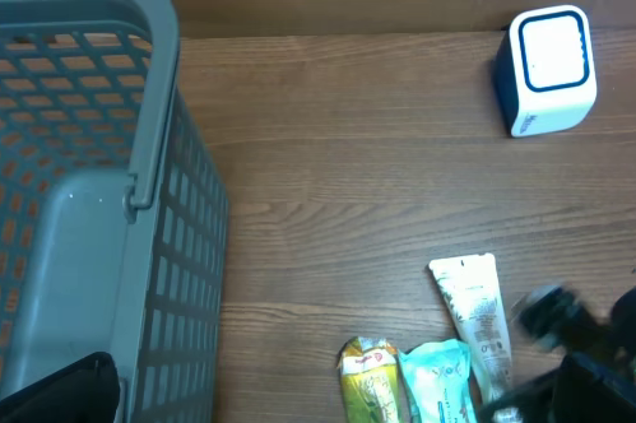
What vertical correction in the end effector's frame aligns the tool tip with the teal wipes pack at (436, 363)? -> 9.5 inches down
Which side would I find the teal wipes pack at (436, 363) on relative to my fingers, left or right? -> Right
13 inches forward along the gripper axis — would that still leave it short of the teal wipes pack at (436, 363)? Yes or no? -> No
